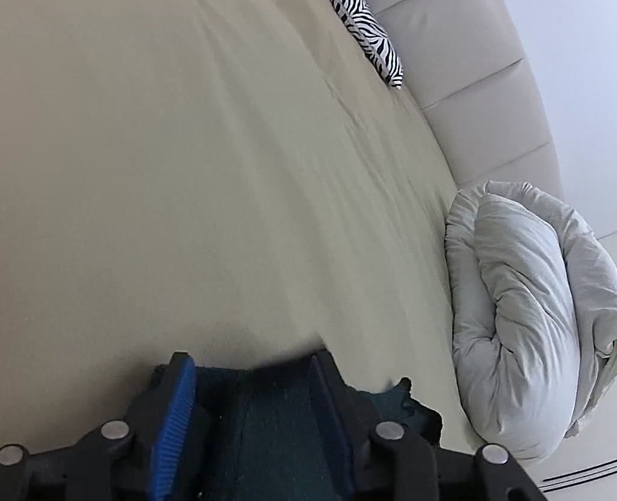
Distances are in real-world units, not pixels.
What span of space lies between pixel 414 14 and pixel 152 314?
1500mm

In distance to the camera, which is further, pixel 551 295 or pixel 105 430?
pixel 551 295

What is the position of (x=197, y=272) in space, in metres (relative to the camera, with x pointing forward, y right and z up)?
(0.166, -0.052, -0.010)

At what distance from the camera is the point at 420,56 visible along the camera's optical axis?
1.30 meters

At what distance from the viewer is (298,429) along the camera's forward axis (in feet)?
0.56

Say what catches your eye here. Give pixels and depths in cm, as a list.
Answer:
- bundled white duvet (537,306): 57.2 cm
- cream bed sheet (71,121): 12.7 cm
- dark teal garment (274,479): 14.2 cm
- zebra-print pillow (352,8): 93.1 cm

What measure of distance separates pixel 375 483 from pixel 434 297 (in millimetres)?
567

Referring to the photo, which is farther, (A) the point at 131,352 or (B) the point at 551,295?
(B) the point at 551,295

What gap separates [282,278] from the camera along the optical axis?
22.3 centimetres

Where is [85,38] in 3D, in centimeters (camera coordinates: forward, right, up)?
(14.3, -11.1, 11.5)

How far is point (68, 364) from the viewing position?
9.9 cm

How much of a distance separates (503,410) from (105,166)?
2.141ft

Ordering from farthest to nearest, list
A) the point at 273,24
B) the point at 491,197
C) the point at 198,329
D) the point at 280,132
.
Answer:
1. the point at 491,197
2. the point at 273,24
3. the point at 280,132
4. the point at 198,329

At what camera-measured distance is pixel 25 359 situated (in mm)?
87

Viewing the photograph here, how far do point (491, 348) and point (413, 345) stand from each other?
29.5cm

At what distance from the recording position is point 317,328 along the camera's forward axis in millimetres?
240

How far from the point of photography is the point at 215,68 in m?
0.24

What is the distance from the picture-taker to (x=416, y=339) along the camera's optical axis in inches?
17.12
